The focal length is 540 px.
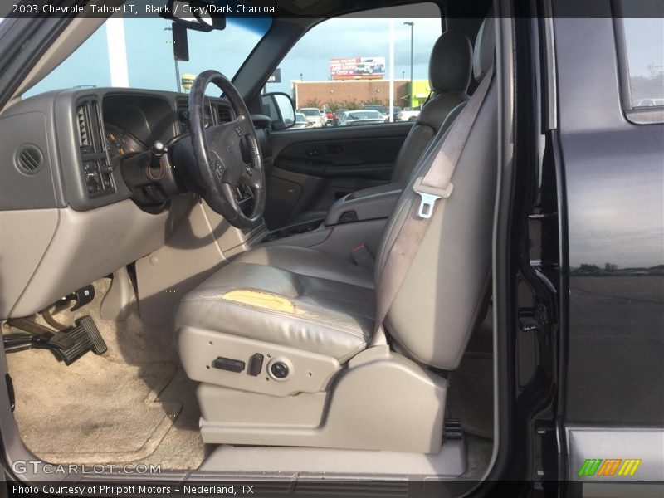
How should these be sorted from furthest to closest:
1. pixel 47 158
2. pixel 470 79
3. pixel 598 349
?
pixel 470 79, pixel 47 158, pixel 598 349

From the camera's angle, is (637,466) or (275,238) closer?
(637,466)

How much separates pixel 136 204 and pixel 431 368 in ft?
3.68

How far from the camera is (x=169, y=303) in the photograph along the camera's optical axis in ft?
7.29

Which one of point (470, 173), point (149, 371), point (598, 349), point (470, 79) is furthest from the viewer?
point (470, 79)

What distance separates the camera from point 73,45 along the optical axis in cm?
132

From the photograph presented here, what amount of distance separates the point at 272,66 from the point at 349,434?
2.40 meters

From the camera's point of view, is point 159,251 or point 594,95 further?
point 159,251

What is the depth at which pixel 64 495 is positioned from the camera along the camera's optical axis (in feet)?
4.33

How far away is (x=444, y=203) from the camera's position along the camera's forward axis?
1203mm

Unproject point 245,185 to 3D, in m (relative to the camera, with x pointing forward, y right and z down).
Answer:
(2.08, -0.34, -0.25)

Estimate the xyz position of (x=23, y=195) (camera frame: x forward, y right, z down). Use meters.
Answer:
(1.43, -0.82, -0.14)

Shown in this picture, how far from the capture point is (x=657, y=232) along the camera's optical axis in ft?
3.09

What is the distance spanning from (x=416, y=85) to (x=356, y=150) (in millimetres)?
541

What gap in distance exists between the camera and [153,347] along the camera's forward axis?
7.24 feet

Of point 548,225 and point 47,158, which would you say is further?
point 47,158

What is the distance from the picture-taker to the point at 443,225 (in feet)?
3.97

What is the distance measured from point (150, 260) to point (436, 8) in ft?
7.07

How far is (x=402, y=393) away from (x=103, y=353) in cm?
138

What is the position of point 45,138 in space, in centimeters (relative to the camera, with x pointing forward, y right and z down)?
(142, -76, -29)

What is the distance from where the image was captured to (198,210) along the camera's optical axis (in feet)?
7.36

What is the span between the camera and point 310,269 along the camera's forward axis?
192cm

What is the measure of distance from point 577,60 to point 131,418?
165cm
